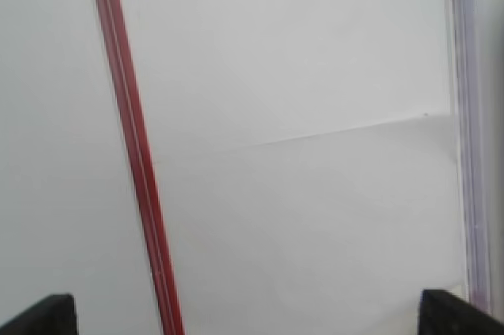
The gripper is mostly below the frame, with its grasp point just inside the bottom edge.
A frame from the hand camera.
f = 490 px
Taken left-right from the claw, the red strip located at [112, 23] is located 6.1 cm to the left.
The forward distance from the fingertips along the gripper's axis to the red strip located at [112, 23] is 14.3 cm.
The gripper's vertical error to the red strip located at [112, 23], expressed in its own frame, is 6.9 cm up.
